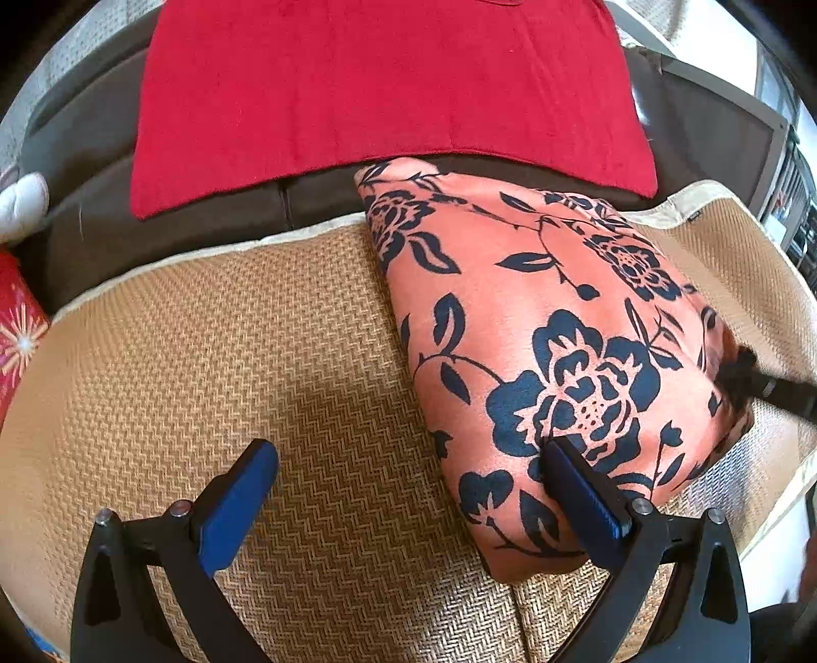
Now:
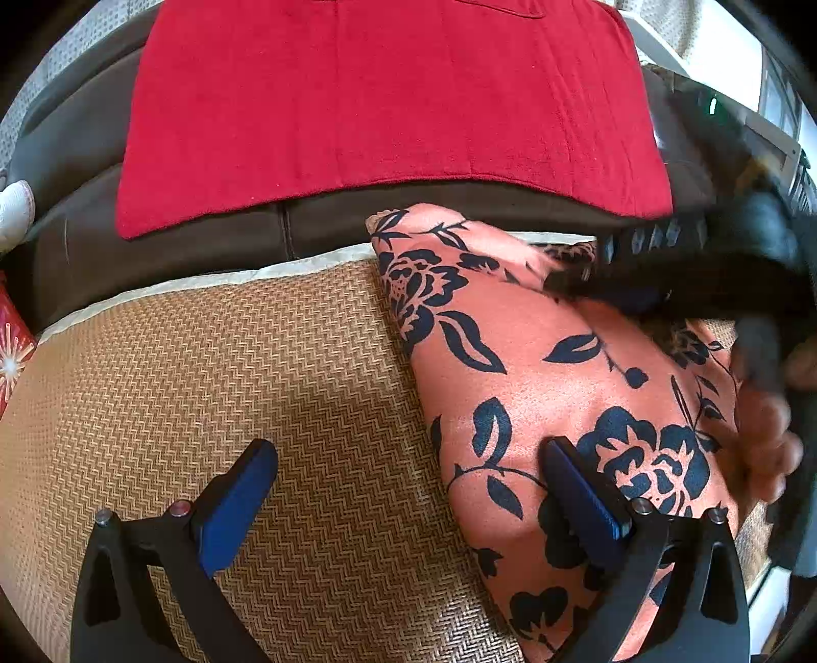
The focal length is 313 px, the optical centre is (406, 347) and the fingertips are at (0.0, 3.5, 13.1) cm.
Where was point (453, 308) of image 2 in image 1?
[420, 230]
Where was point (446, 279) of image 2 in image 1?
[417, 209]
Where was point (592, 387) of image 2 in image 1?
[542, 291]
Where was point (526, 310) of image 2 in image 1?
[486, 231]
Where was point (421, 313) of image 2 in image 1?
[395, 237]
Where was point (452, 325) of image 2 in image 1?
[419, 242]
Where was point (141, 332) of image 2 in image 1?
[149, 308]
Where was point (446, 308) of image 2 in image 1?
[414, 230]
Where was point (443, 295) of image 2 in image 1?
[414, 221]
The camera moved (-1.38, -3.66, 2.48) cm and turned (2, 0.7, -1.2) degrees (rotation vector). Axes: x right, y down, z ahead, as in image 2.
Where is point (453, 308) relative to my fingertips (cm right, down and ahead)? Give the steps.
Same point in image 1: (420, 230)
Lens distortion: too large to triangulate
Depth by eye: about 14.5 cm
Right of the camera = (x - centre x) * depth / focal length = (453 - 406) * 14.5 / 313 = 2.2 cm
Down from the camera = (y - centre y) * depth / focal length = (308 - 347) * 14.5 / 313 = -1.8 cm
From the fingertips = (right, down, depth) - fingertips = (2.2, -1.8, 14.5) - (0.0, 3.5, 13.1) = (2.2, -5.3, 1.4) cm
Between the fingers? no
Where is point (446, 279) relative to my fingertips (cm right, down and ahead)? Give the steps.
Same point in image 1: (417, 209)
Lens distortion: too large to triangulate
Depth by eye: about 15.9 cm
Right of the camera = (x - centre x) * depth / focal length = (446 - 406) * 15.9 / 313 = 2.0 cm
Down from the camera = (y - centre y) * depth / focal length = (279 - 347) * 15.9 / 313 = -3.5 cm
From the fingertips = (right, down, depth) - fingertips = (2.0, -3.5, 15.9) - (0.0, 3.5, 13.1) = (2.0, -7.0, 2.8) cm
Between the fingers? no
